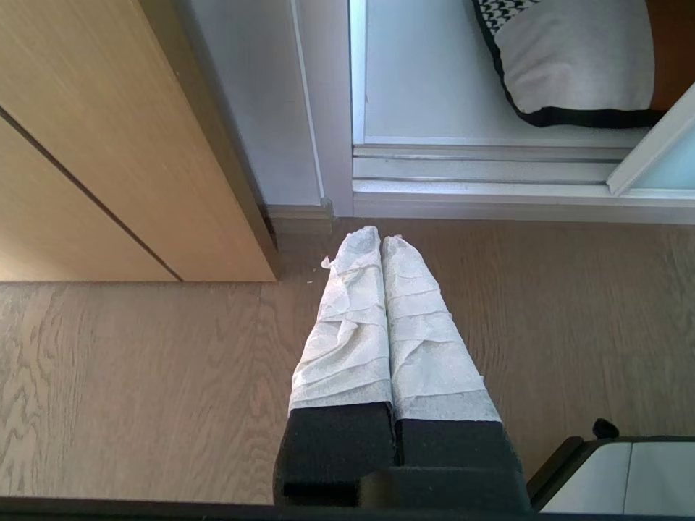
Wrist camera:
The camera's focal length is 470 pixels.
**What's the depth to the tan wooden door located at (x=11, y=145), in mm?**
about 417 mm

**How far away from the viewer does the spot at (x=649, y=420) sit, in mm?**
about 703 mm

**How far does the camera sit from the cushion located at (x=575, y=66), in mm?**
about 680 mm

